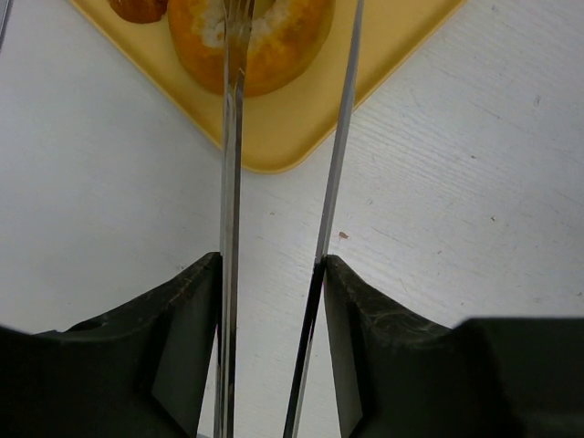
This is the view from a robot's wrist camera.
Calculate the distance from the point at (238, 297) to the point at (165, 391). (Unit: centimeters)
18.4 centimeters.
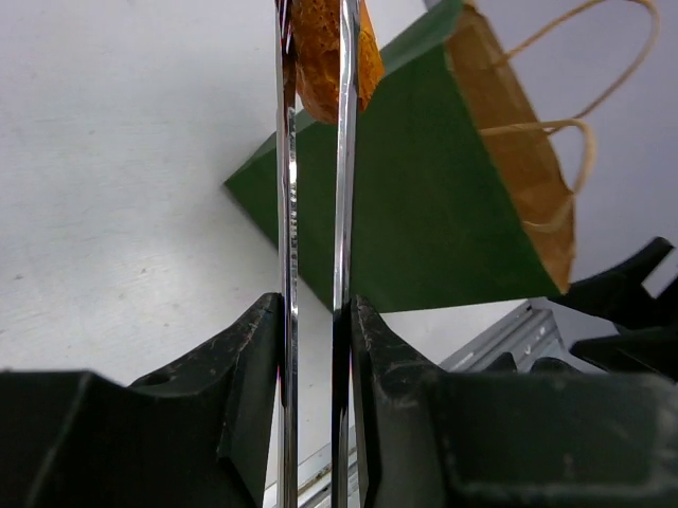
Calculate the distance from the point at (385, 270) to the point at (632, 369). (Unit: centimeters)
23.3 centimeters.
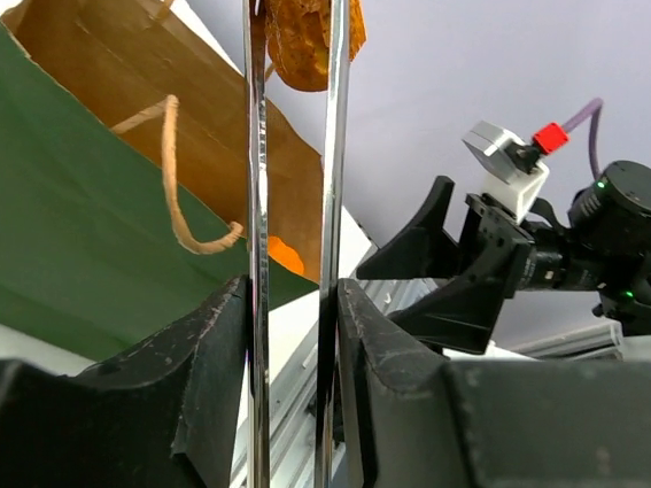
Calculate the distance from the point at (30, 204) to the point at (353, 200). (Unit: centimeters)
62.9 centimeters.
